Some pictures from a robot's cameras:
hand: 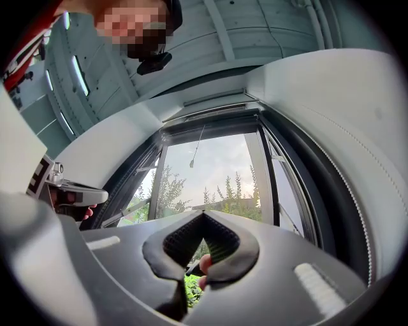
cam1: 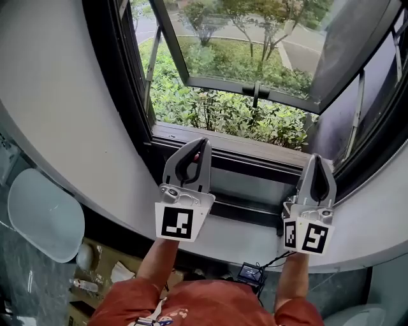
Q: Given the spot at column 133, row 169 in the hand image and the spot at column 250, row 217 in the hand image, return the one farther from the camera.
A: the spot at column 133, row 169 in the hand image
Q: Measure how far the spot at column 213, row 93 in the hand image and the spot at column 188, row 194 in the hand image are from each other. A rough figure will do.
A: 112 cm
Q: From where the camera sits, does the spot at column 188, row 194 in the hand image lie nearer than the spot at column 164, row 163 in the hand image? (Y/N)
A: Y
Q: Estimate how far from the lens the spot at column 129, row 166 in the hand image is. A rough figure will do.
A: 45 cm
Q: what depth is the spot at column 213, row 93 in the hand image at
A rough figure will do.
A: 101 cm
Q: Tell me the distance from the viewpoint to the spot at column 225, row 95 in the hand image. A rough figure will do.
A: 96 cm
